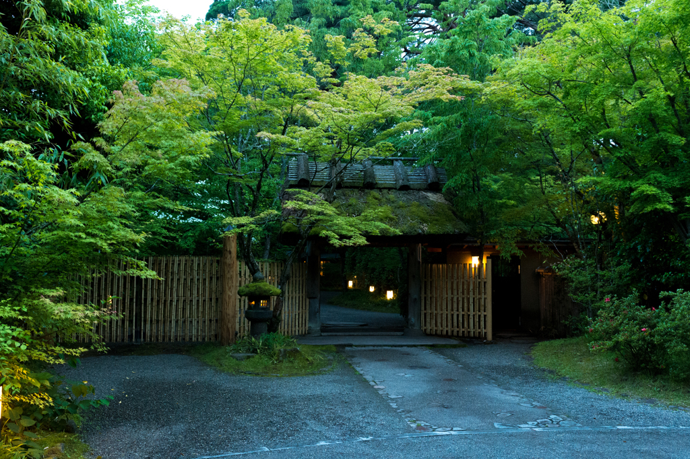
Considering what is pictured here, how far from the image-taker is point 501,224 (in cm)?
1106

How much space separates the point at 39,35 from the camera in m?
5.73

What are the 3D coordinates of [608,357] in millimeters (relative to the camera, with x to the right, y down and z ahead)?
(4505, 2186, 8023)

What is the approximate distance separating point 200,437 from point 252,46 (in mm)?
6087

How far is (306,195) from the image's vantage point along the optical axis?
8.53 m

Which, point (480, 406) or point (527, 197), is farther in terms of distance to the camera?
point (527, 197)

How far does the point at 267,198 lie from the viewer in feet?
44.9

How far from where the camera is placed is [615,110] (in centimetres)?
797

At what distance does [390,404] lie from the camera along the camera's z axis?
5.87 metres

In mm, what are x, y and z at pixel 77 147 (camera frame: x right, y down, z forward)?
(-2955, -899, 5184)

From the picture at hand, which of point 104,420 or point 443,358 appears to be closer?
point 104,420

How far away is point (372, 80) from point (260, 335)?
16.4 feet

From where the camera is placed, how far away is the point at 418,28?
20.8 metres

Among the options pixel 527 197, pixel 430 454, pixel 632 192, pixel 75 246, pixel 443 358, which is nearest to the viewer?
pixel 430 454

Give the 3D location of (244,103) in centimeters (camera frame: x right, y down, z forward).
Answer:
(-181, -226, 842)

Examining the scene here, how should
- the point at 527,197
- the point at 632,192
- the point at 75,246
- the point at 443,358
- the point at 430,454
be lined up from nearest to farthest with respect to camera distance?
1. the point at 430,454
2. the point at 75,246
3. the point at 632,192
4. the point at 443,358
5. the point at 527,197

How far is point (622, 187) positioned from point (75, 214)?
25.0 ft

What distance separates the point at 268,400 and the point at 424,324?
21.4ft

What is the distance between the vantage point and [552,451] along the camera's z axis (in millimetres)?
4250

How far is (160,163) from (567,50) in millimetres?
6986

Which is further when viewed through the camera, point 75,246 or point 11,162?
point 75,246

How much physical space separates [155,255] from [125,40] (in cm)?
465

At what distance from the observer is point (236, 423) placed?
5055mm
